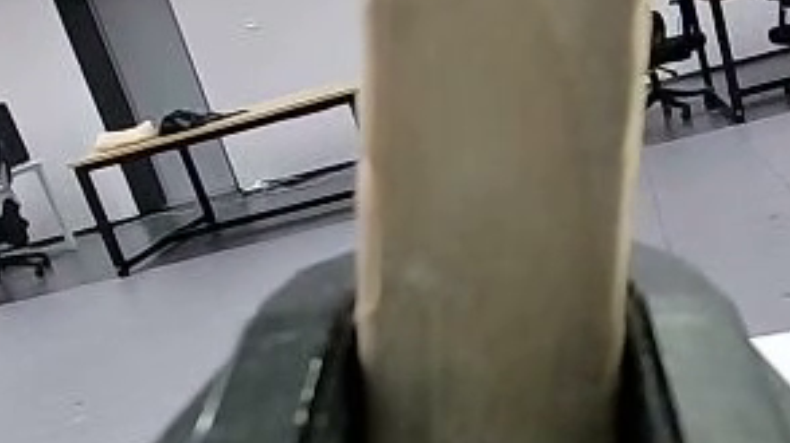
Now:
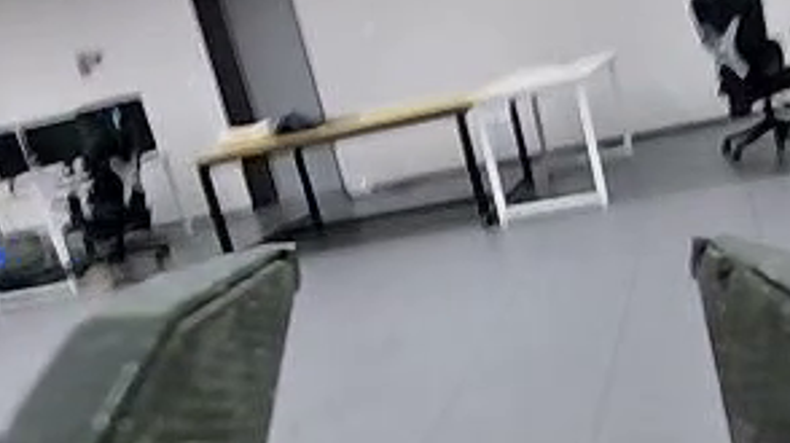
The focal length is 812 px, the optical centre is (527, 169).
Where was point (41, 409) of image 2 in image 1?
on the gripper
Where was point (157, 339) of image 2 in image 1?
on the gripper
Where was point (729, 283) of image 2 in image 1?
on the gripper
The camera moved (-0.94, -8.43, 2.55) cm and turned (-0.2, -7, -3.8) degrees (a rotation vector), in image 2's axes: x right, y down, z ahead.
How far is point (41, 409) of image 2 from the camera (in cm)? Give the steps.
In image 1: it moves with the camera, so can't triangulate
Depth by eye ~ 6.5 cm
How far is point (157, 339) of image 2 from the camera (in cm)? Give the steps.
In image 1: it moves with the camera, so can't triangulate
Depth by eye ~ 6.9 cm
